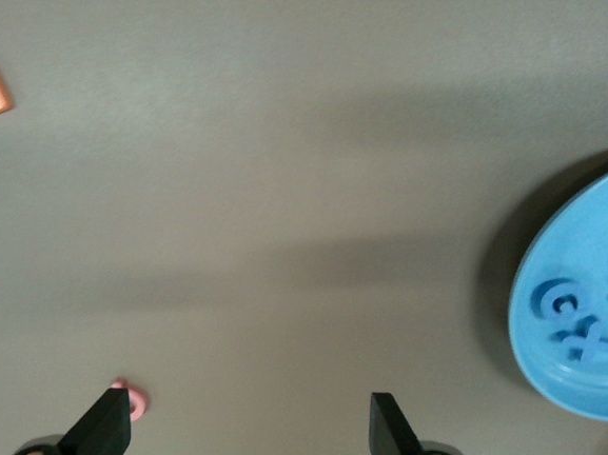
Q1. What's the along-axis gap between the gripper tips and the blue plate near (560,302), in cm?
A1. It's 11.9 cm.

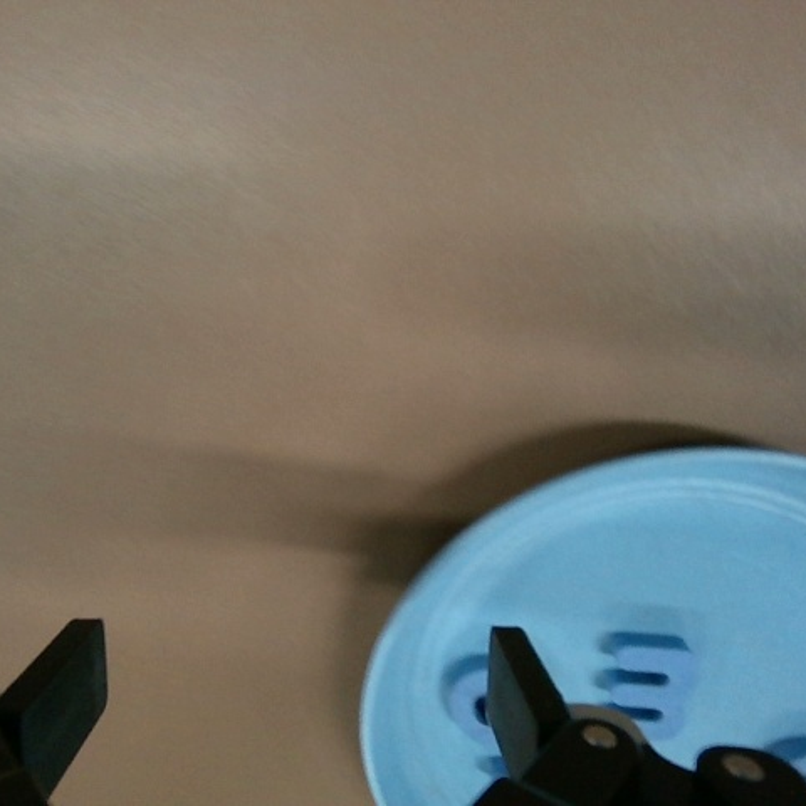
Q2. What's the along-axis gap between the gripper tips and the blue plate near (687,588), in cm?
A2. It's 6.4 cm.

